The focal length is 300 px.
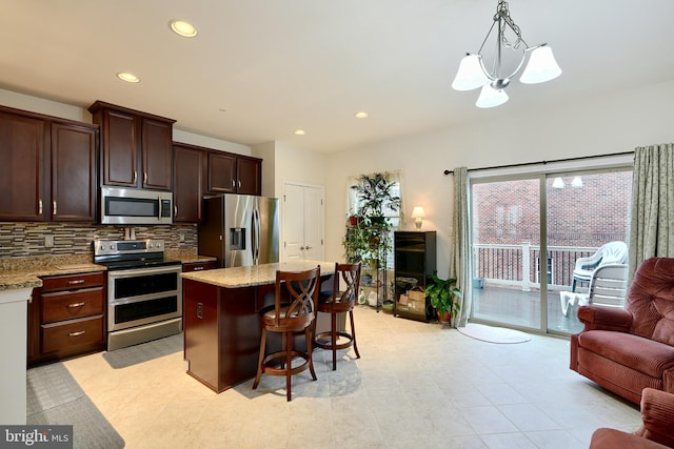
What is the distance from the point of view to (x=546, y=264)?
378cm

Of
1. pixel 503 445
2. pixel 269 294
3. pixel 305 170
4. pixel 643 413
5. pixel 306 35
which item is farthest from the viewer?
pixel 305 170

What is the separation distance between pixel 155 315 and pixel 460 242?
3950mm

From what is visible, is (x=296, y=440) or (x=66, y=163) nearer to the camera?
(x=296, y=440)

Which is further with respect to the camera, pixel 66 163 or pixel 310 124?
pixel 310 124

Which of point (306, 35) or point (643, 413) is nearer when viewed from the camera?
point (643, 413)

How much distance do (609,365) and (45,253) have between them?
17.9ft

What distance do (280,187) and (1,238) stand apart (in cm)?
325

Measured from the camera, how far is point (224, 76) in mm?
2850

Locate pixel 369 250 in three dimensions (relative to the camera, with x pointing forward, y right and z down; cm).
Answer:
(502, 53, 43)

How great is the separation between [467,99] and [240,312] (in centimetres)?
322

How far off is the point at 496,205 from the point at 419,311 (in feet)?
5.99

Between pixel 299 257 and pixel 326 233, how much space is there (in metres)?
0.77

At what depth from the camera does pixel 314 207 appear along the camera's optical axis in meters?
5.67

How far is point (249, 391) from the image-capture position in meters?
2.47

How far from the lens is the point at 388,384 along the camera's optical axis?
2.60 meters

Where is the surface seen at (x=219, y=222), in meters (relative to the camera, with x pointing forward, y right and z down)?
(4.23, -1.63, -0.03)

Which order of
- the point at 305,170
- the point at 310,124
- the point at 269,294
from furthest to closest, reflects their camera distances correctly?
the point at 305,170
the point at 310,124
the point at 269,294

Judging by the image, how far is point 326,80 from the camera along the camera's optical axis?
294 centimetres

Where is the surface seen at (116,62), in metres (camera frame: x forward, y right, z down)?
(2.59, -1.87, -1.38)

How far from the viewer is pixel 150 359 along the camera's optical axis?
309 cm

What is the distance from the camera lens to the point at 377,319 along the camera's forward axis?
448 cm

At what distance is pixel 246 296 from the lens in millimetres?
2623
